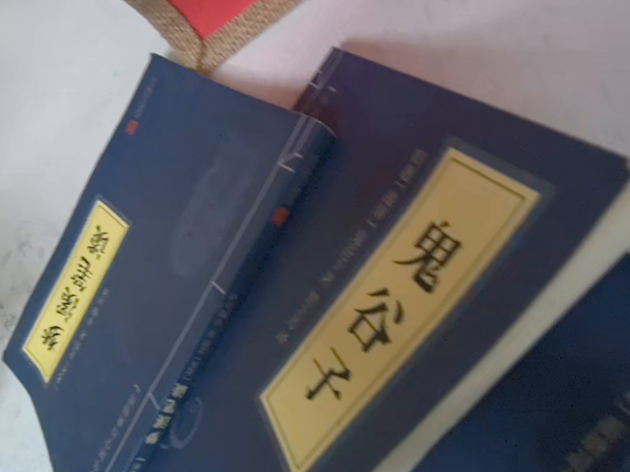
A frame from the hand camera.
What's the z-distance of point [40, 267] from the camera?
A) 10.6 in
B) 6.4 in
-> A
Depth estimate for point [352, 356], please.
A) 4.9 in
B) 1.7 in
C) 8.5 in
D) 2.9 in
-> A
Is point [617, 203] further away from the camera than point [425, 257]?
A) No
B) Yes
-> A
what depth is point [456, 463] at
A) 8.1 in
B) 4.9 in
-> B
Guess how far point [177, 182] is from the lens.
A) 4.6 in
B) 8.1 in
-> B
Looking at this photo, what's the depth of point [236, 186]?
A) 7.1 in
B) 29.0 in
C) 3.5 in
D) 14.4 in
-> A
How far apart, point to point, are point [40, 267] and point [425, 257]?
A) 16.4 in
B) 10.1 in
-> B
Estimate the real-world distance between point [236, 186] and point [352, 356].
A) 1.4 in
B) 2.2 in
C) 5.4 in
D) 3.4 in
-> D
